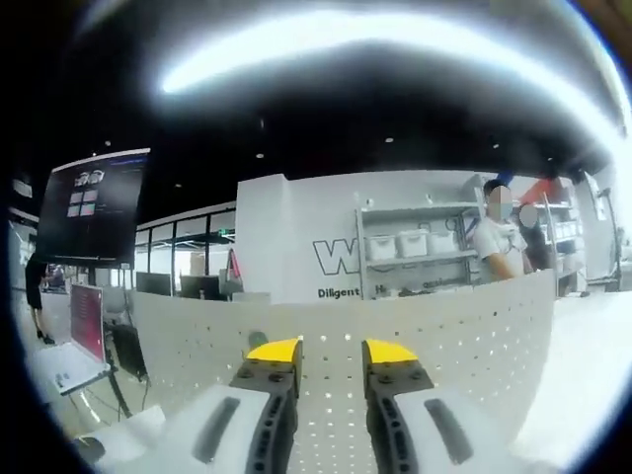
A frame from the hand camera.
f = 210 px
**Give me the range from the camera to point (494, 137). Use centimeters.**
197.9 centimeters

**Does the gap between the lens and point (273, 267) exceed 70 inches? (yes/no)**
Yes

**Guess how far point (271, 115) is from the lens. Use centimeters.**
192.8 centimeters

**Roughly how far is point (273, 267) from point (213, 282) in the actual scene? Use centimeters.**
128.5 centimeters

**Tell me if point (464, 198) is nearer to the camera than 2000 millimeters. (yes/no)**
No

